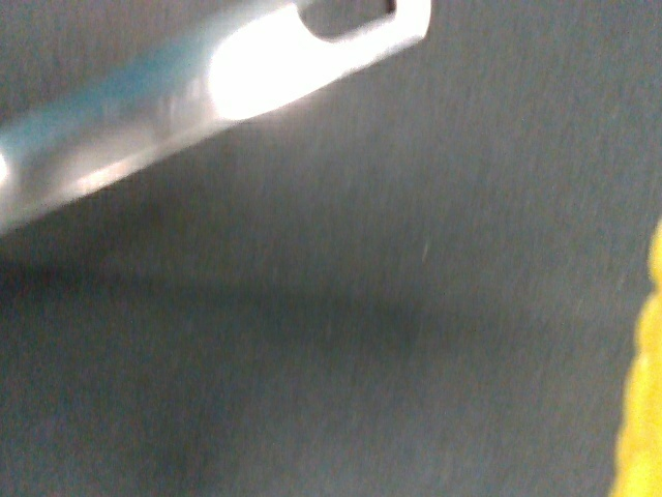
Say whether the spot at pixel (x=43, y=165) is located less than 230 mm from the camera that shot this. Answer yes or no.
yes
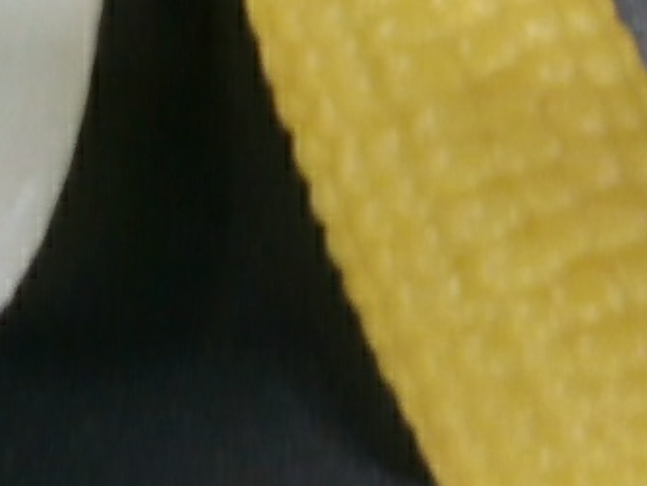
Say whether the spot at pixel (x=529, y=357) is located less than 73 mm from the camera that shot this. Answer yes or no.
no
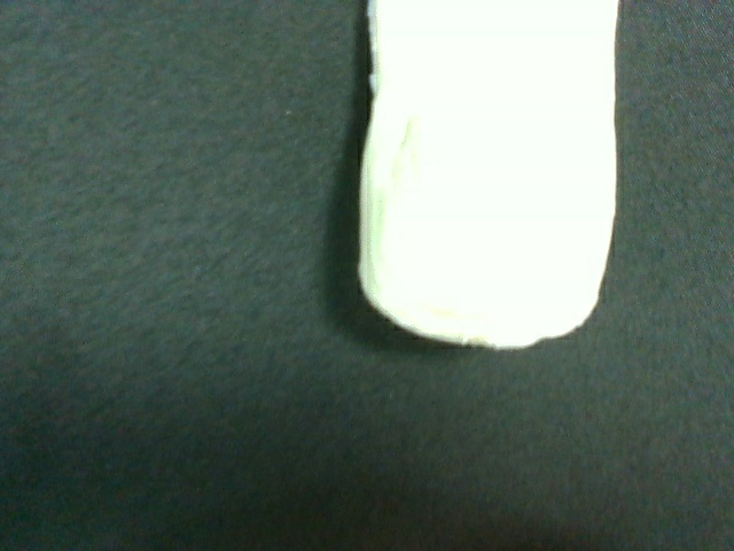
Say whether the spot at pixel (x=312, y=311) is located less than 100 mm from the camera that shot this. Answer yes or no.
no
